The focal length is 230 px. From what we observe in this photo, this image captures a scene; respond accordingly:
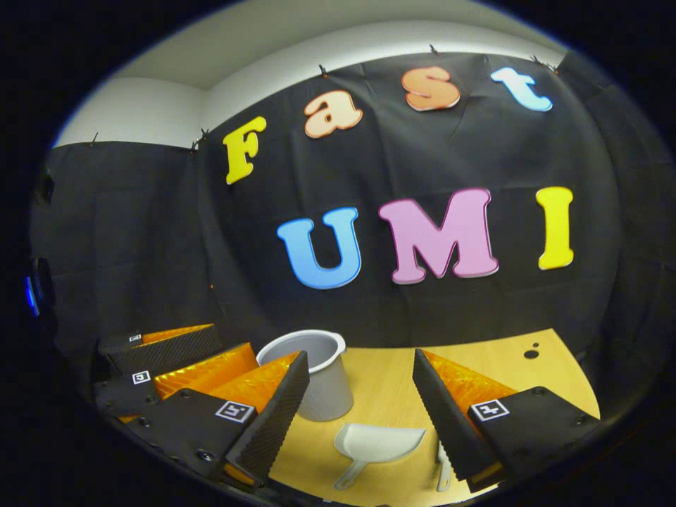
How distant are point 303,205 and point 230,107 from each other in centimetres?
66.5

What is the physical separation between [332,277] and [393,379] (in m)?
0.372

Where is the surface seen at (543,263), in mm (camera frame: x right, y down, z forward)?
(514, 25, 389)

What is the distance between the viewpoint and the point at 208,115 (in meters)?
0.730

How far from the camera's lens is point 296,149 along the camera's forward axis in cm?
60.5

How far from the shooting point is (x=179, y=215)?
80.5 cm

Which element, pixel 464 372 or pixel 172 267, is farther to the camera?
pixel 172 267

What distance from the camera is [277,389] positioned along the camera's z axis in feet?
0.285

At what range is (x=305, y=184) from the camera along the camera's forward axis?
613mm

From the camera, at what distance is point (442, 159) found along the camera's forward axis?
1.503ft

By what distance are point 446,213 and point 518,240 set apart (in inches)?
7.98

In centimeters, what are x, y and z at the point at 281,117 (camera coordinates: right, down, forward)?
(-20.0, -51.6, 60.6)

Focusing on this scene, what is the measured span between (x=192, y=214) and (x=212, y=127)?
450mm

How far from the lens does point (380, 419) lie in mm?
361

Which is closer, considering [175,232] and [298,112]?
[298,112]

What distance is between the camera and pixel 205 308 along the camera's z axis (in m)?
0.854

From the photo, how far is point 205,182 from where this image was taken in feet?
2.534

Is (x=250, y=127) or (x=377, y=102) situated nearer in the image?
(x=377, y=102)

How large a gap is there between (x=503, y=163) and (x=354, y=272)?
1.696 feet

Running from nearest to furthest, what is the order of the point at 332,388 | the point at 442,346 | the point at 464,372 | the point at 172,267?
1. the point at 464,372
2. the point at 332,388
3. the point at 442,346
4. the point at 172,267

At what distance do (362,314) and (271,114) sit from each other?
0.808 metres

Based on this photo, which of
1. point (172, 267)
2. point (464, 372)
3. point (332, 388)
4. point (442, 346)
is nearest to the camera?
point (464, 372)

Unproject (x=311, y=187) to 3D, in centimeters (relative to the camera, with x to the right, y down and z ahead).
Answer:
(-7.7, -21.1, 61.0)
